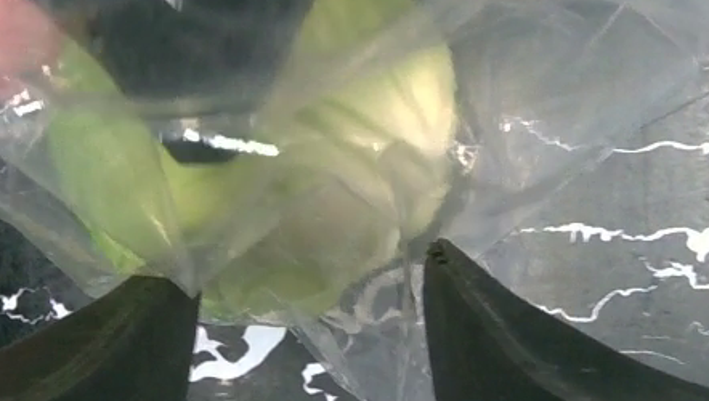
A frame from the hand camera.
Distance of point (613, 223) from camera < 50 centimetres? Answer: yes
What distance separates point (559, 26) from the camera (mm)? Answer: 209 millimetres
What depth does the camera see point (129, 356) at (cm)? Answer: 9 centimetres
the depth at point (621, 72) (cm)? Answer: 21 centimetres
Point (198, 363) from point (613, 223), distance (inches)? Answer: 5 inches
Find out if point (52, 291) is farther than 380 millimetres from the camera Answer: no
